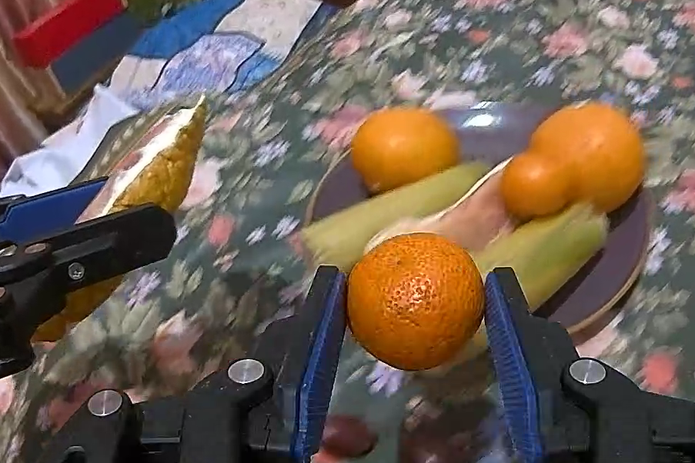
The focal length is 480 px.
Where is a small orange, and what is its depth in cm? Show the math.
Location: (538, 186)
Edge pixels: (526, 151), (544, 216)
Size in the image = √((544 − 526)² + (216 − 151)²) = 67 px
True size ≈ 3.2 cm
Distance from the camera = focal length × true size / size in the image = 480 × 3.2 / 67 = 22.9 cm
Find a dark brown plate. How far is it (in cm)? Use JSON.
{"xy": [495, 131], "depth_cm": 31.9}
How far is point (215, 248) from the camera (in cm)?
27.6
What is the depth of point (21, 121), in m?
1.19
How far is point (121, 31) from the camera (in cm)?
96.4
